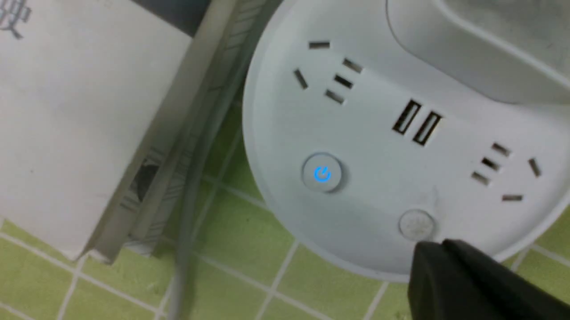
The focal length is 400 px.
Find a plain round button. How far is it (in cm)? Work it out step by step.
Pixel: (416, 223)
Endpoints: (398, 226), (434, 226)
Apparent size = 434 - 398 = 36 px
Real size ≈ 1.4 cm
Depth = focal length × real size / apparent size = 400 × 1.4 / 36 = 15.6 cm
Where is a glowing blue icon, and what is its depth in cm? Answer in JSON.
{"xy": [322, 173], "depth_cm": 15.5}
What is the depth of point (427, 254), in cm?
10.1
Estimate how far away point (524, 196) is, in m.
0.15
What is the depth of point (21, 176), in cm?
16.0
